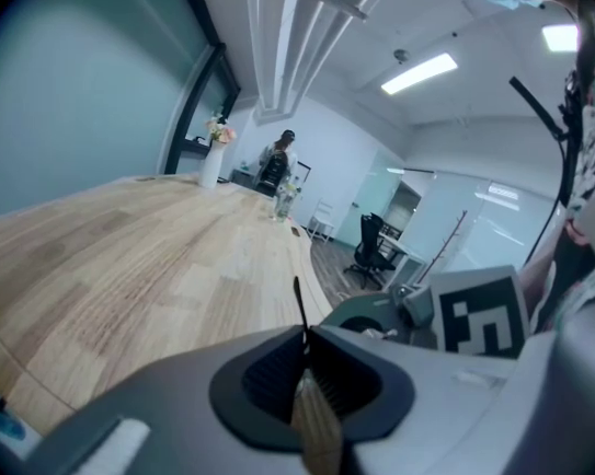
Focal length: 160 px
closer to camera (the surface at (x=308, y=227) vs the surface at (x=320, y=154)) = the surface at (x=320, y=154)
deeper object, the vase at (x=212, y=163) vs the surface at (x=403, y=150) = the surface at (x=403, y=150)
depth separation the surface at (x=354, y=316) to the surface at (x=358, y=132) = 10.5 feet
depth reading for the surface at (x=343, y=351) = 0.2 feet
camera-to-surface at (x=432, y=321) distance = 0.3 feet
